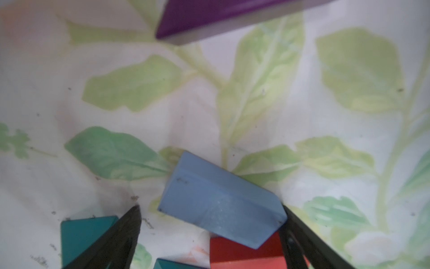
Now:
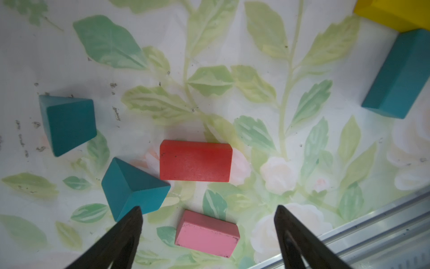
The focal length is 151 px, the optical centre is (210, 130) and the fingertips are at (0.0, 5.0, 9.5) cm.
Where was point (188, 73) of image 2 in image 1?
[229, 165]
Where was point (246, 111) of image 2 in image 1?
[322, 191]
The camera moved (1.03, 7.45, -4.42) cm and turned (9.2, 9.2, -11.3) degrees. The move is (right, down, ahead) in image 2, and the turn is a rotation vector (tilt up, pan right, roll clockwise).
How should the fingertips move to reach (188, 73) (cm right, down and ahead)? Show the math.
Match in image 1: (229, 165)
Lens distortion: small
With the camera's turn undone = (229, 165) rotated by (-9.2, -9.2, 11.3) degrees = (195, 192)
Disparity in y = 192 − 73 = 119 px
Pixels from centre = 192 − 130 = 62 px
Depth = (focal length × move down − pixels from centre × move ahead) / disparity = (151 × 7.45 − 62 × (-4.42)) / 119 = (1124.95 − (-274.04)) / 119 = 1398.99 / 119 = 11.8 cm
Right of the camera ≈ -1.7 cm
Down from the camera ≈ -4.1 cm
From the fingertips = (right, down, depth) − fingertips = (-1.7, -4.1, 11.8) − (0.0, 5.0, 9.5) = (-1.7, -9.1, 2.3) cm
Between the fingers? no
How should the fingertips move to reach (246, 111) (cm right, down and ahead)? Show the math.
Match in image 1: (322, 191)
Lens distortion: small
With the camera's turn undone = (322, 191) rotated by (-9.2, -9.2, 11.3) degrees = (280, 233)
Disparity in y = 233 − 111 = 122 px
Pixels from centre = 233 − 130 = 103 px
Depth = (focal length × move down − pixels from centre × move ahead) / disparity = (151 × 7.45 − 103 × (-4.42)) / 122 = (1124.95 − (-455.26)) / 122 = 1580.21 / 122 = 13.0 cm
Right of the camera = (x − centre x) × depth / focal length = (246 − 210) × 13.0 / 151 = 3.1 cm
Down from the camera = (y − centre y) × depth / focal length = (111 − 130) × 13.0 / 151 = -1.6 cm
From the fingertips = (right, down, depth) − fingertips = (3.1, -1.6, 13.0) − (0.0, 5.0, 9.5) = (3.1, -6.6, 3.5) cm
Between the fingers? no
